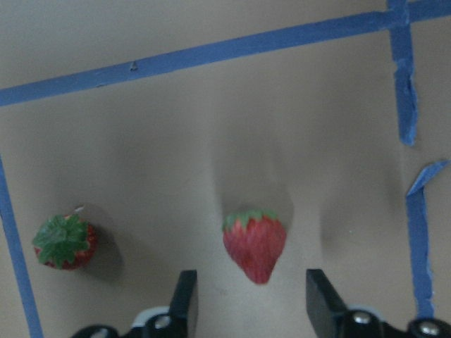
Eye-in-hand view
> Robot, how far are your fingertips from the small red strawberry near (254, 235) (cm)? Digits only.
2.5
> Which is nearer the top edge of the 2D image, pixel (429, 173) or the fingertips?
pixel (429, 173)
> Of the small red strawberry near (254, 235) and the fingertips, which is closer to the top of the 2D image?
the small red strawberry near (254, 235)
